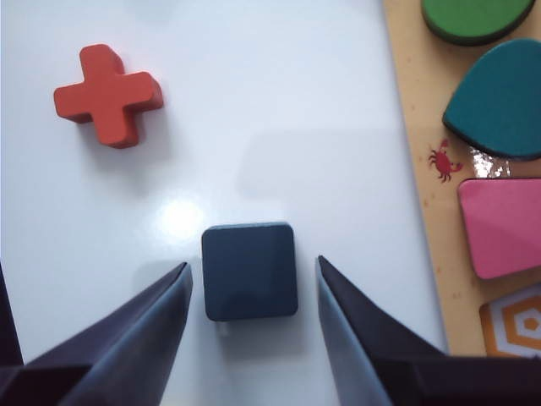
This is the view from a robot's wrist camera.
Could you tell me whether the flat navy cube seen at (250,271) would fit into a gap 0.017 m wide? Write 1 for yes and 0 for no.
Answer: 0
